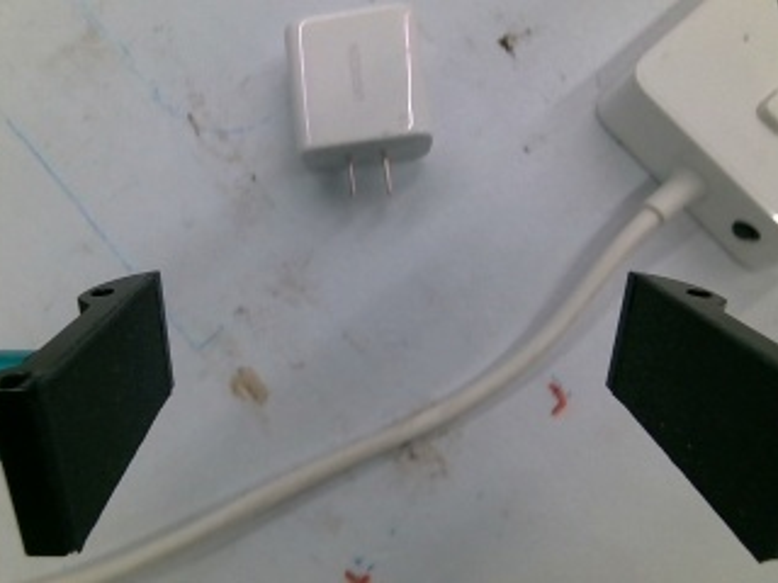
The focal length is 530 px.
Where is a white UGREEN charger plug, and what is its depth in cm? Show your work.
Location: (356, 66)
Edges: (296, 111), (423, 93)
Size in pixels = √((423 − 296)² + (111 − 93)²) = 128 px
Actual size ≈ 4.4 cm
Depth = focal length × actual size / size in pixels = 530 × 4.4 / 128 = 18.2 cm
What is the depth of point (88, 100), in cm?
21.5
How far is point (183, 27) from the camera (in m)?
0.216
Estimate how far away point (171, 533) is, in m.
0.194
